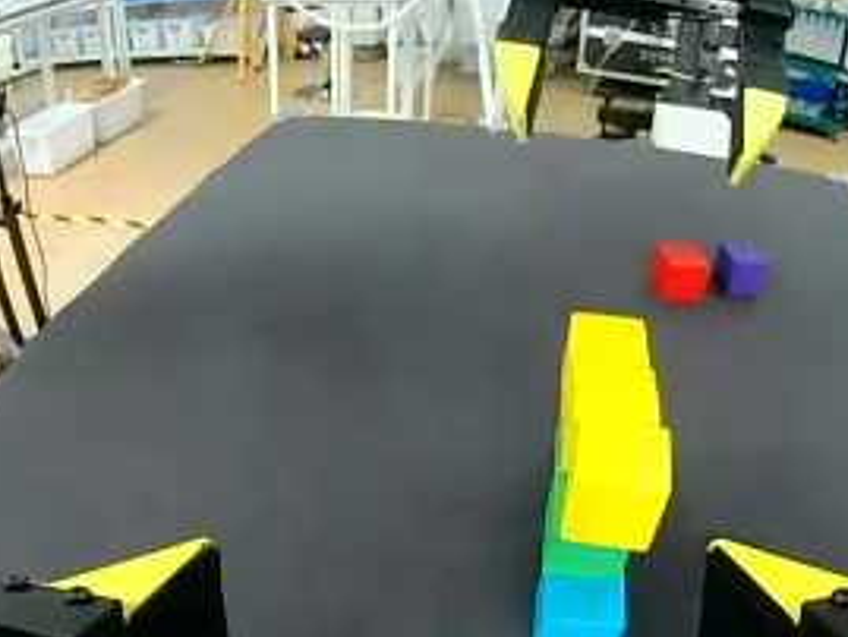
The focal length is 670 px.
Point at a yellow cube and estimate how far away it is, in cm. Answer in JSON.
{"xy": [616, 490], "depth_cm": 19.4}
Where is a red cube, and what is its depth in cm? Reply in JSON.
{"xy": [679, 269], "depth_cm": 43.8}
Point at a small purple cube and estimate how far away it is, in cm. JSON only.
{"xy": [742, 269], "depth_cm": 45.0}
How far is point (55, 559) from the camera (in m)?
0.24
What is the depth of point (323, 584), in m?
0.25
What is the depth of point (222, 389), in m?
0.34
